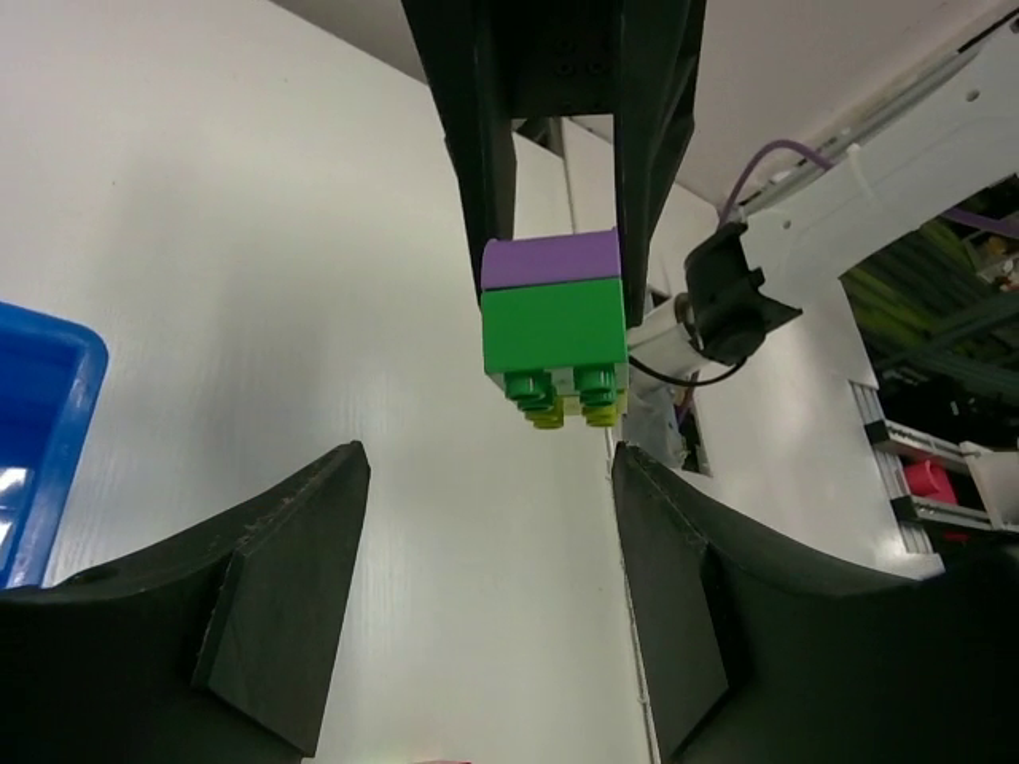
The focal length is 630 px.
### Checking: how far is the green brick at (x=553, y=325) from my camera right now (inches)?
5.3 inches

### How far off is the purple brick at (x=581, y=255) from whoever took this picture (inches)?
5.6 inches

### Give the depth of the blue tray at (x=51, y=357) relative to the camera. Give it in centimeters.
24.3 centimeters

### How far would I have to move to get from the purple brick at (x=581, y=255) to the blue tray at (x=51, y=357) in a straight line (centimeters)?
22.3 centimeters

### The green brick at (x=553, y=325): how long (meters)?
0.030 meters

